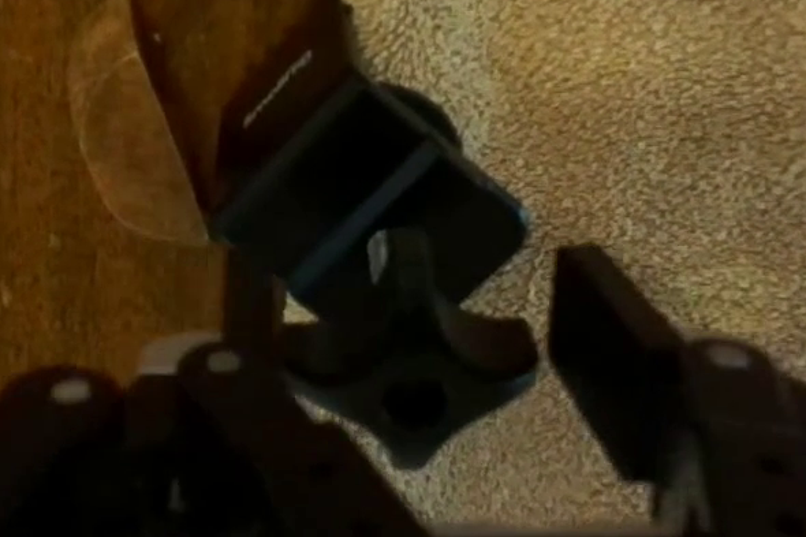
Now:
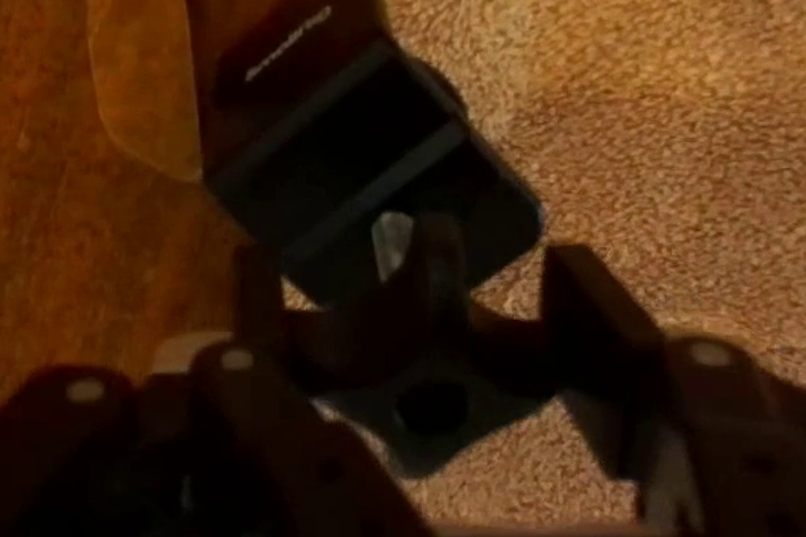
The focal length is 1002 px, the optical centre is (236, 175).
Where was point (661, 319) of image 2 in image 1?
[684, 284]
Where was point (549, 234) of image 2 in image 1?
[550, 224]
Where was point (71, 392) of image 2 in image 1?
on the gripper
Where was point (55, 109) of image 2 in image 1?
[74, 207]
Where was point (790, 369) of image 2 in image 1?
out of view
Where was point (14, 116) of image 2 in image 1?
[40, 221]
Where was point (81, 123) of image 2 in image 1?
[100, 214]
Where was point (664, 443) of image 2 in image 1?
on the gripper
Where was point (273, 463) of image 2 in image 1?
on the gripper
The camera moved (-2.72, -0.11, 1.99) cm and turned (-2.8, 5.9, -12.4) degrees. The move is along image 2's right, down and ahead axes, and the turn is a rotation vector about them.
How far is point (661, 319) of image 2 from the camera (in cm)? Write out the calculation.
In image 1: (684, 284)
Lens distortion: small
Without the rotation = (684, 284) rotated by (2.8, -5.9, 12.4) degrees = (537, 310)
Parallax in x = 537 − 661 = -124 px
Pixels from centre = 537 − 236 = 301 px
Depth = (focal length × move right − pixels from centre × move ahead) ÷ parallax = (1002 × (-2.72) − 301 × 1.99) ÷ (-124) = (-2725.44 − 598.99) ÷ (-124) = -3324.43 ÷ (-124) = 26.8 cm
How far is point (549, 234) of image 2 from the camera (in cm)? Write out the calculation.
In image 1: (550, 224)
Lens distortion: small
Without the rotation = (550, 224) rotated by (2.8, -5.9, 12.4) degrees = (428, 228)
Parallax in x = 428 − 549 = -121 px
Pixels from centre = 428 − 236 = 192 px
Depth = (focal length × move right − pixels from centre × move ahead) ÷ parallax = (1002 × (-2.72) − 192 × 1.99) ÷ (-121) = (-2725.44 − 382.08) ÷ (-121) = -3107.52 ÷ (-121) = 25.7 cm
